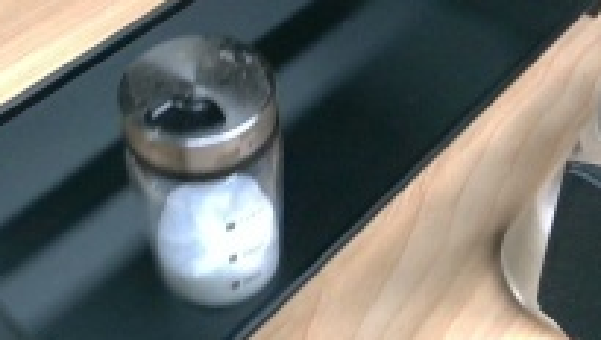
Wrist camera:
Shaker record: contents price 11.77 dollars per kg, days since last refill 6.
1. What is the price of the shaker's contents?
The contents are priced at 11.77 dollars per kg.
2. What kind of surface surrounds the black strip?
light wood-grain surface
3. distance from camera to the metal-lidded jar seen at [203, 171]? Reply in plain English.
Estimated at 21.2 cm.
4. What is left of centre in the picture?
It is a clear shaker with a silver metal lid and something white inside.
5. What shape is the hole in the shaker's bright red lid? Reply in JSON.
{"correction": "the lid is silver metal, not bright red", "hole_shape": "roughly a half-circle"}
